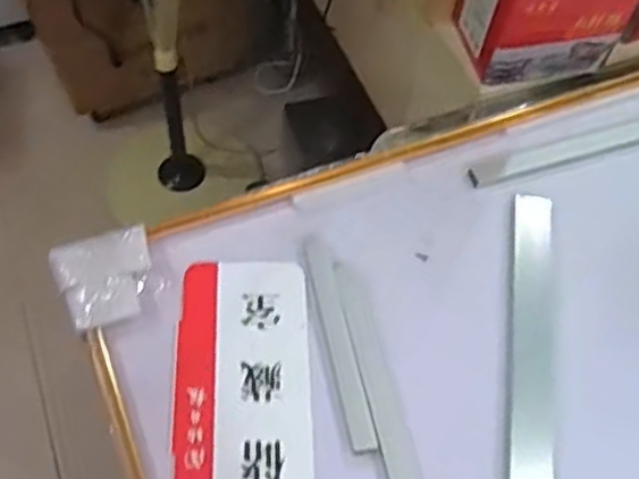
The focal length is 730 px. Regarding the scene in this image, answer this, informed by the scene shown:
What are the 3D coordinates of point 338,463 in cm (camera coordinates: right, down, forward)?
(1.9, 22.7, 74.4)

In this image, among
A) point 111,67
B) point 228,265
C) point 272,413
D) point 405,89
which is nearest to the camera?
point 272,413

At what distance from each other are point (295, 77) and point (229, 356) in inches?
48.68

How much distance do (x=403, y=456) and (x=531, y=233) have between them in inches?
12.64

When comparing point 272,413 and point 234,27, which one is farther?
point 234,27

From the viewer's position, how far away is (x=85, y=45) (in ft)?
6.016

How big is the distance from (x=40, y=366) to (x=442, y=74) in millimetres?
1146

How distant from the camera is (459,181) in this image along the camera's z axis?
3.084 ft

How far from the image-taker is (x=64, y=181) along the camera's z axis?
194.7 cm

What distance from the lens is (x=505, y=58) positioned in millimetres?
1015

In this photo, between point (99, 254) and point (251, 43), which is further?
point (251, 43)

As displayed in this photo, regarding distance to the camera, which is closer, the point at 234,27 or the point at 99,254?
the point at 99,254

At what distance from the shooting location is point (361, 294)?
846 mm

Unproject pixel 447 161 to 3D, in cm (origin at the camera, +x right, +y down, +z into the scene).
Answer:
(16.1, -9.8, 95.9)

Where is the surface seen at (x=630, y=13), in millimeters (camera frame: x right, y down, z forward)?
(395, -290, 1000)

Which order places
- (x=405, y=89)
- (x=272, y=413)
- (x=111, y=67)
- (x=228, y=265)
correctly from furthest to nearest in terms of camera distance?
(x=111, y=67) > (x=405, y=89) > (x=228, y=265) > (x=272, y=413)

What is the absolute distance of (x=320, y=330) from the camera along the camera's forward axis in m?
0.821

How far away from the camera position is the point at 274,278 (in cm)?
85.6

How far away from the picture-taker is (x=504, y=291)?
0.856 meters

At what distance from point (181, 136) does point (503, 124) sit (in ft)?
3.304

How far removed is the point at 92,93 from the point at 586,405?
1.581 m

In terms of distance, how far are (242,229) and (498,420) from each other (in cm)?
36.1

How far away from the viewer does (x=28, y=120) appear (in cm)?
199.5
